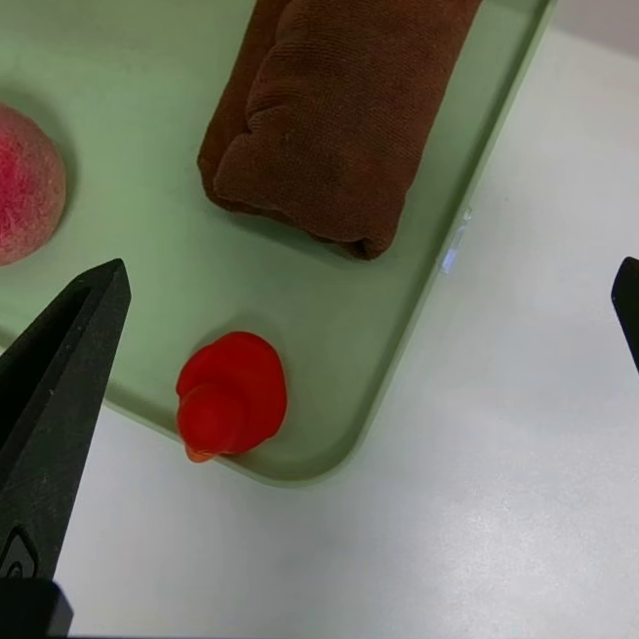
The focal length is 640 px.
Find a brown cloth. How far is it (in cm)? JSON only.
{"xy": [363, 13], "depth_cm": 21.7}
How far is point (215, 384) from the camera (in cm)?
25.0
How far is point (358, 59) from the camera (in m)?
0.217
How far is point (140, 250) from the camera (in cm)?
28.6
